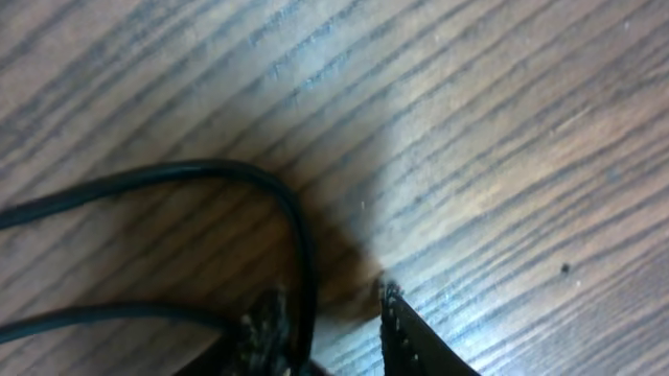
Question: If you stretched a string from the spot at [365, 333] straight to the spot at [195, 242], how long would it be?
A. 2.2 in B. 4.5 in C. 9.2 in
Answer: A.

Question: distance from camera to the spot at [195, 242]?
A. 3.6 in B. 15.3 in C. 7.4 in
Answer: A.

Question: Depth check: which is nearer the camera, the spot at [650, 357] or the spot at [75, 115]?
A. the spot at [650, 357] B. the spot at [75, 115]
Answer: B.

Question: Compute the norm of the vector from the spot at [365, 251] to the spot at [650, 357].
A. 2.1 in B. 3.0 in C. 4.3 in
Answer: C.

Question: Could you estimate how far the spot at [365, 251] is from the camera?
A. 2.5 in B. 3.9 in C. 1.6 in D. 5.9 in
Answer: B.

